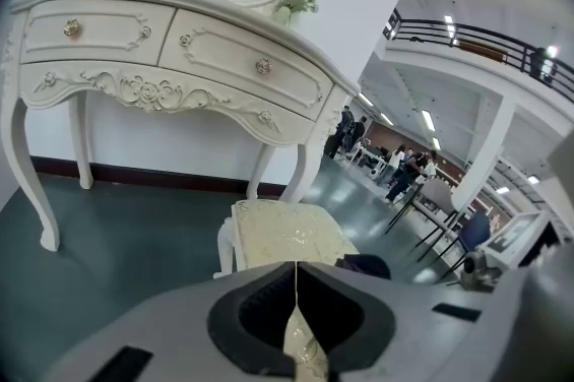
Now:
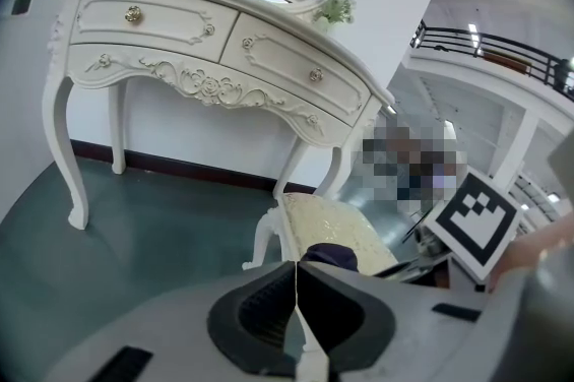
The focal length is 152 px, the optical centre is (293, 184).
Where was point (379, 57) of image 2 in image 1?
[349, 47]
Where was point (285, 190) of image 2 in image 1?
[258, 191]
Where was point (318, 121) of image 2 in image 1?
[272, 117]
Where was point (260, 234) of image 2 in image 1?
[222, 244]
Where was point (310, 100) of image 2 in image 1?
[262, 95]
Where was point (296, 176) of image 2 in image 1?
[267, 175]
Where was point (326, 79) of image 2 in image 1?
[279, 71]
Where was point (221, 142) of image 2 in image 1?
[187, 147]
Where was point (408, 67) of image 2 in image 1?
[384, 59]
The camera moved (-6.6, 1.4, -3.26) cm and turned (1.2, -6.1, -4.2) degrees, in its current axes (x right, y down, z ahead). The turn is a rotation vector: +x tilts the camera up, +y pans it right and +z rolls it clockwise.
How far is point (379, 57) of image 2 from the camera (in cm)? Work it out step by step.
Match in image 1: (349, 47)
Lens distortion: too large to triangulate
Estimated depth ~ 70.3 cm
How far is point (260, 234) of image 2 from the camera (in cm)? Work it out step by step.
Match in image 1: (222, 244)
Lens distortion: too large to triangulate
Estimated depth ~ 41.9 cm
